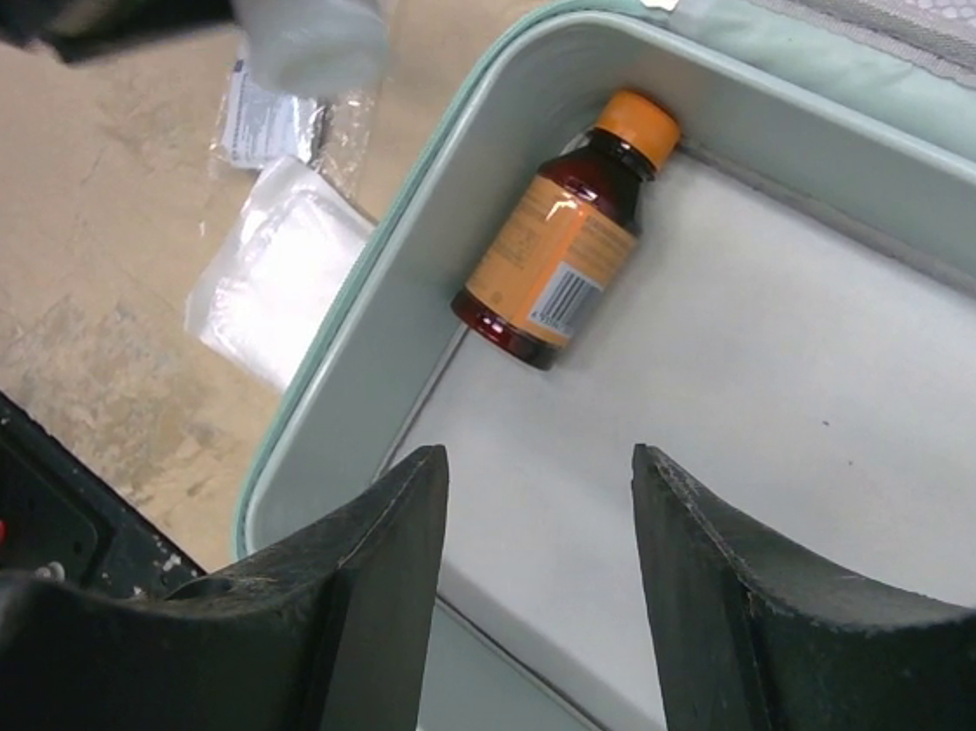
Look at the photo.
[INFO] Euclidean distance the orange cap at (630, 117) to the small brown bottle at (566, 242): 4.9 centimetres.
[INFO] breadth of the small brown bottle at (566, 242): 4.2 centimetres.
[INFO] the orange cap at (630, 117) major axis length: 2.7 centimetres.
[INFO] the orange cap at (630, 117) width across: 1.5 centimetres.
[INFO] the small brown bottle at (566, 242) observed depth: 23.3 centimetres.
[INFO] the small brown bottle at (566, 242) length estimate: 9.7 centimetres.
